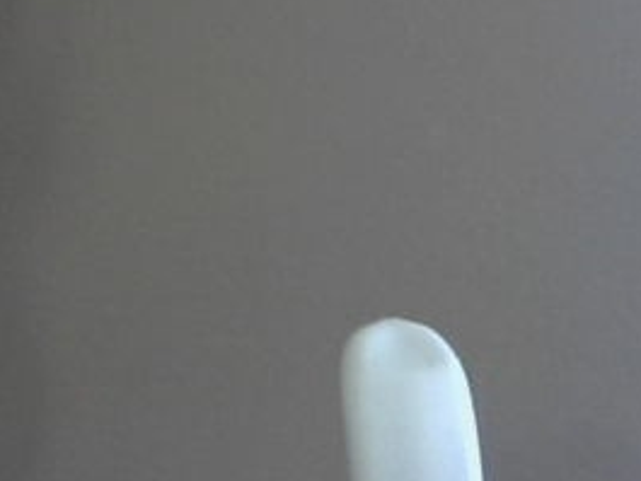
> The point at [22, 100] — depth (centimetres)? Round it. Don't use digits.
twenty-seven centimetres
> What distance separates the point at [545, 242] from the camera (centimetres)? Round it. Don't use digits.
thirty-one centimetres
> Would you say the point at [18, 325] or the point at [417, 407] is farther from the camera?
the point at [18, 325]
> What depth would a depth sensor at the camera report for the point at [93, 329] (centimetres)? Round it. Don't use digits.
twenty-eight centimetres
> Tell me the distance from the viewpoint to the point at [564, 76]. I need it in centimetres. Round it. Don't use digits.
thirty-one centimetres
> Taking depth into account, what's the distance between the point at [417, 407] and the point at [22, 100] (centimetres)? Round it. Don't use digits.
sixteen centimetres
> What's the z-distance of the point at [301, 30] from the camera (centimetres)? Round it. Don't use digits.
twenty-nine centimetres
